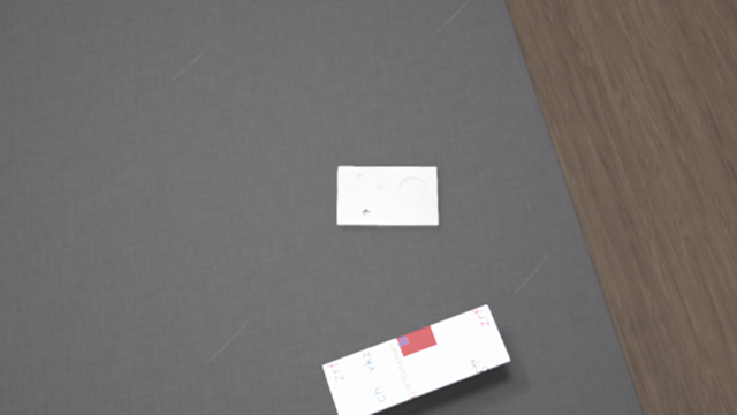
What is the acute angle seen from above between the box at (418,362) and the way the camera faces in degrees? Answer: 69°
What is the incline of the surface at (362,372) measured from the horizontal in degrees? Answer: 0°
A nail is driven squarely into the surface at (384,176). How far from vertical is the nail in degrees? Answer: 0°
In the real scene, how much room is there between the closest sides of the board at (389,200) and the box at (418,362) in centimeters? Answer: 9.6 cm
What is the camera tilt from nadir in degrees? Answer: 17°
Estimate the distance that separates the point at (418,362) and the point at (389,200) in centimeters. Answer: 17.8 cm
